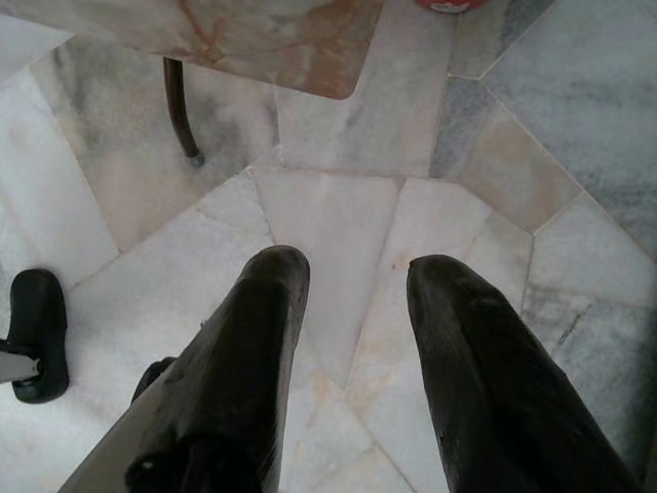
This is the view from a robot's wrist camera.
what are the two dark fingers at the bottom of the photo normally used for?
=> gripping and picking things up
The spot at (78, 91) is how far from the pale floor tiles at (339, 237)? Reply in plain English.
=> From the pale floor tiles at (339, 237) to the spot at (78, 91) it is 45.7 cm.
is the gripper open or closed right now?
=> the gripper is open, with a clear gap between its two fingers.
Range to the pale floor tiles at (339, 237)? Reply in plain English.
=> The pale floor tiles at (339, 237) appears at a camera distance of 65.5 cm.
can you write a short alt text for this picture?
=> a dark two-fingered gripper reaches over a marble-look floor beside the rounded corner of a stone-patterned surface.
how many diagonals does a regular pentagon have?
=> five
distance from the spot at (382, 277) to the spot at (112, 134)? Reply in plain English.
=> The spot at (382, 277) and the spot at (112, 134) sit about 47.4 cm from each other.
